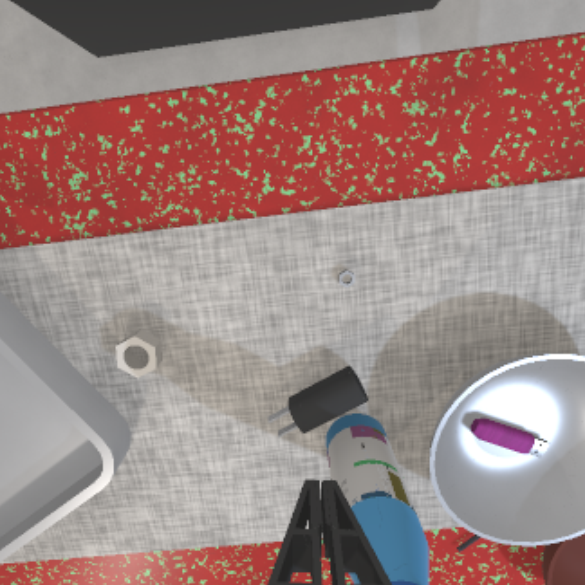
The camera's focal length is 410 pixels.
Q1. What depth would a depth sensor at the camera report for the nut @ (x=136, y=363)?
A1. 273 mm

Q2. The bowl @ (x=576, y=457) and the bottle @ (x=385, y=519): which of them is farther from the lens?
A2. the bowl

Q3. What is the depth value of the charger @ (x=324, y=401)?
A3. 260 mm

